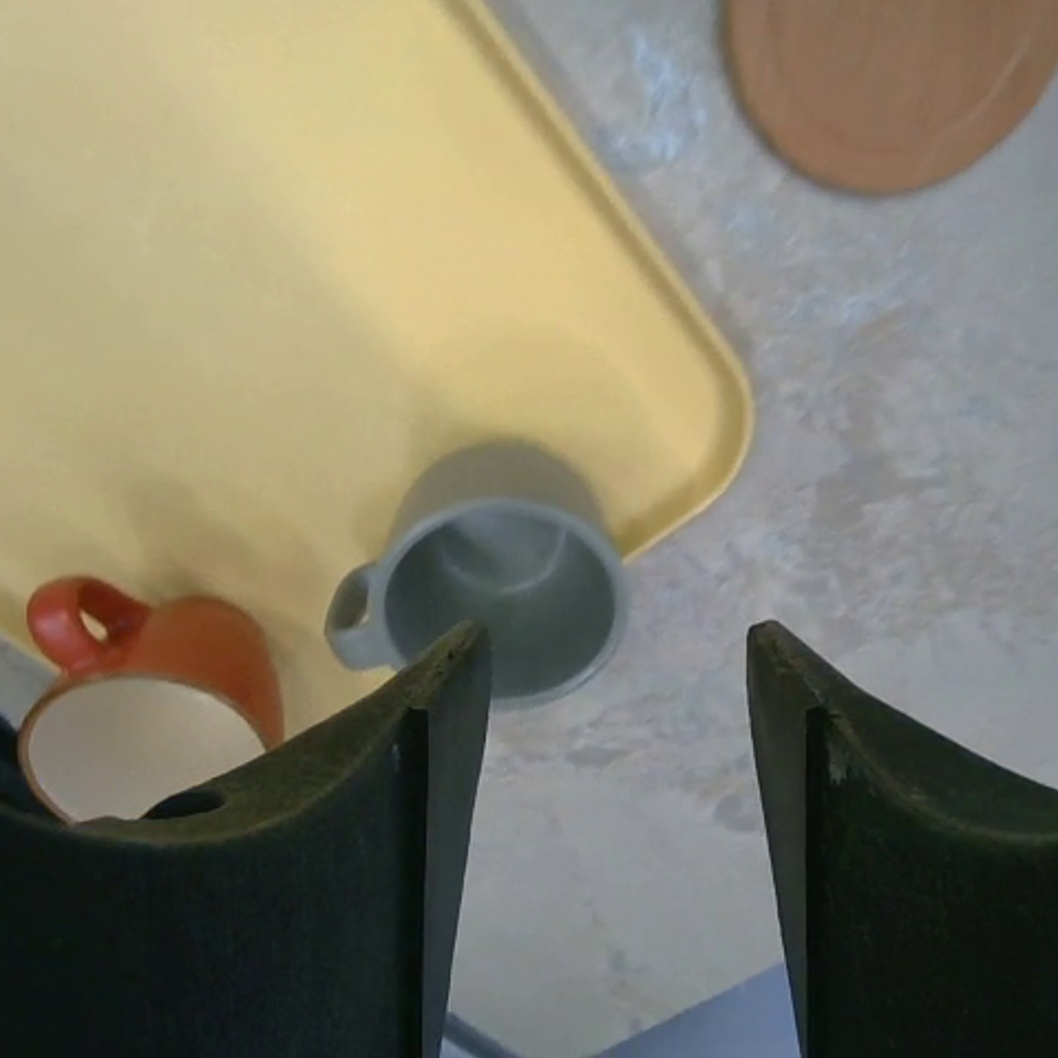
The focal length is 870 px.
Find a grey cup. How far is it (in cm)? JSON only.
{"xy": [500, 542], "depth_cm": 26.9}
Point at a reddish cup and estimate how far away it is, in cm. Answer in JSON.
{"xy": [160, 705], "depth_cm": 22.6}
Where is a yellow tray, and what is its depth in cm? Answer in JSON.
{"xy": [248, 255], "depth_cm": 22.3}
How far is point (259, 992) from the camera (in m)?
0.060
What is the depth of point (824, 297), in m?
0.252
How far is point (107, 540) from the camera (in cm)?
25.8
